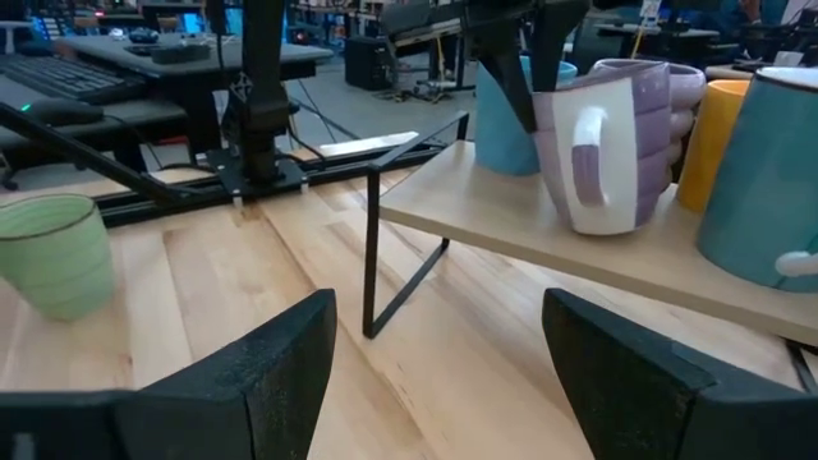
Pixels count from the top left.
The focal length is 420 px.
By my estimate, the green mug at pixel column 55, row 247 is 37 cm from the camera.
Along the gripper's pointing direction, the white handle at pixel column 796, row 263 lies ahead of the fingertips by 13 cm.
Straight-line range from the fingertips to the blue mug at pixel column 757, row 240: 26 cm.
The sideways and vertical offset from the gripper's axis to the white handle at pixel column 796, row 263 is 22 cm right and 5 cm down.
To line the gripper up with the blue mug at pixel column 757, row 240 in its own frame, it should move 21 cm right and 4 cm down.
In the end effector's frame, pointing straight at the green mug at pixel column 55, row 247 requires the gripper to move down.
